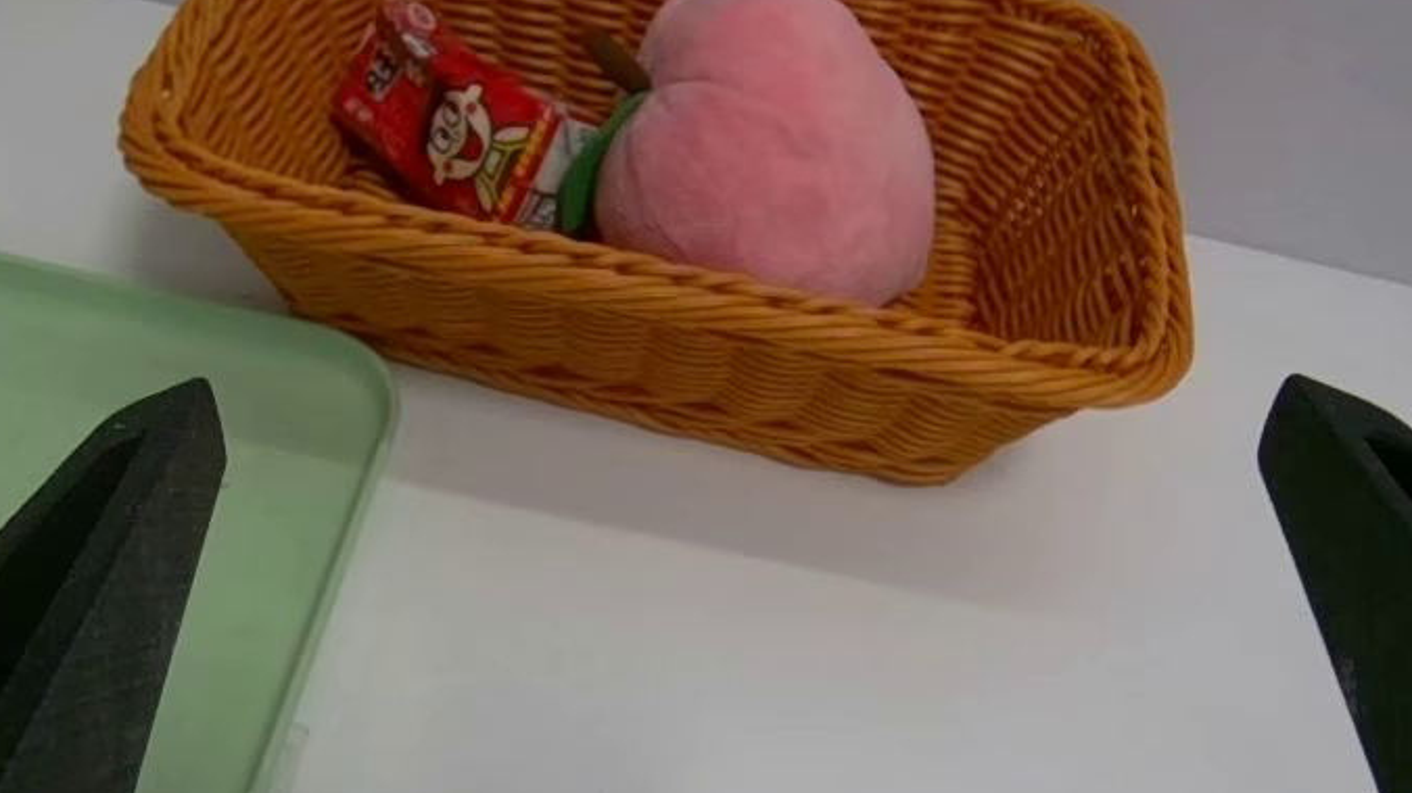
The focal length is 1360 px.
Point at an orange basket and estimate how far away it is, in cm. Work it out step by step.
Location: (736, 368)
Opposite edges: (155, 47), (1190, 289)
Span in pixels = sqrt((1190 - 155)**2 + (289 - 47)**2) = 1063 px
Real span ~ 29.2 cm
Distance = focal length * real span / span in pixels = 1360 * 29.2 / 1063 = 37.4 cm
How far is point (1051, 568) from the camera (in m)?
0.414
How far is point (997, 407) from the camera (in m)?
0.358
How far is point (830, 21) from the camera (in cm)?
40.2
